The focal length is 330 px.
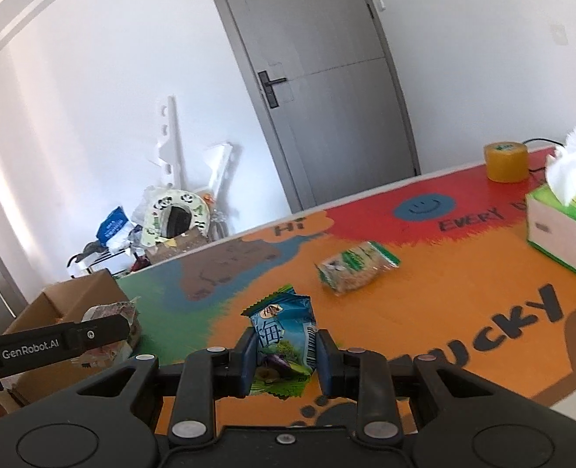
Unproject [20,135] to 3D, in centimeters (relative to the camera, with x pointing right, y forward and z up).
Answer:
(-200.6, 177.6, 79.2)

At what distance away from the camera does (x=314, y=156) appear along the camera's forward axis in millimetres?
1971

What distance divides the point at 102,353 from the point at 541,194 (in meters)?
0.412

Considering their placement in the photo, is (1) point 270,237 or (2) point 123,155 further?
(2) point 123,155

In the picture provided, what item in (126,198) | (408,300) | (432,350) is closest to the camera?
(432,350)

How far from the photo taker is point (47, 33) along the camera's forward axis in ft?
4.914

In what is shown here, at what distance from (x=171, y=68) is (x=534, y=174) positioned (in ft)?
6.301

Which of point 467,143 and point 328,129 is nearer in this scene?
point 467,143

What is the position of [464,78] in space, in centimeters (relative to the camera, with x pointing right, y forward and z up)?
(69.6, 106.1, 63.4)

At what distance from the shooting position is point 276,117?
1.869 metres

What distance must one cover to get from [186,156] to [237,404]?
188.7 cm

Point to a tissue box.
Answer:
[574,227]

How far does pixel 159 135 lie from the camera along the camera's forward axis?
1.869 meters

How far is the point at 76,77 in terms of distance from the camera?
65.63 inches

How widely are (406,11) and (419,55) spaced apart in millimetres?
238

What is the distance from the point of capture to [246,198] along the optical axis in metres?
2.057

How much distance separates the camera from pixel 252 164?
1972mm

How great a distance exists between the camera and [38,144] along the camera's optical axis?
1.818 m
